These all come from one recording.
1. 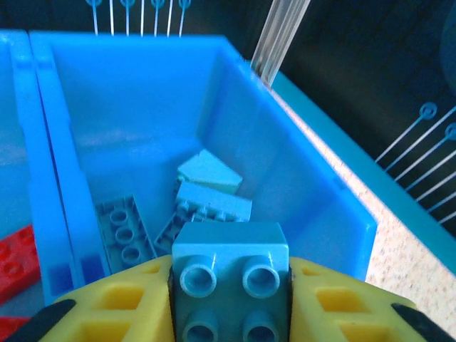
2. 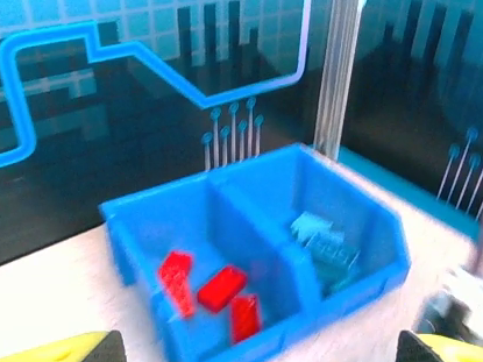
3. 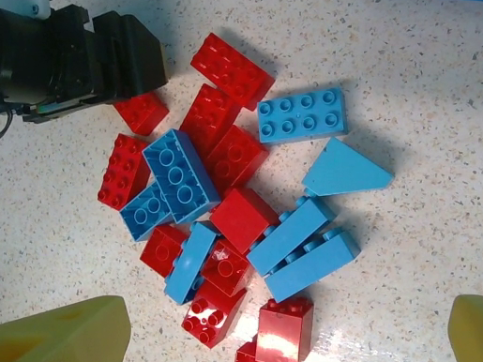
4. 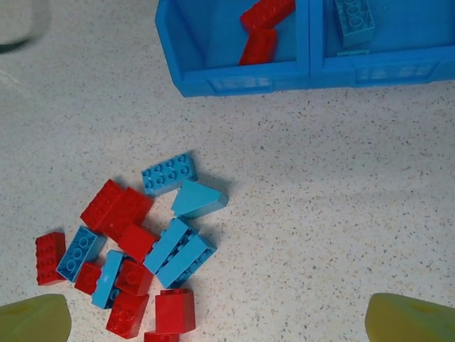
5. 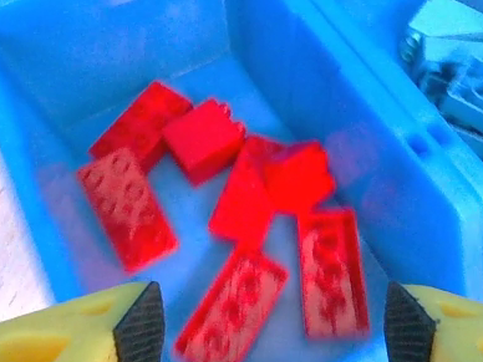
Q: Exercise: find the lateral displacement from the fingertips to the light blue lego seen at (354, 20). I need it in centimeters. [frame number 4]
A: For the light blue lego seen at (354, 20): 15.4 centimeters to the right.
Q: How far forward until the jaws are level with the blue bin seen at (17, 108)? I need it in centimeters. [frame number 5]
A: 13.0 centimeters ahead.
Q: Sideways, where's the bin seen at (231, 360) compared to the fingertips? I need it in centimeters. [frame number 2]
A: That's 2.8 centimeters to the left.
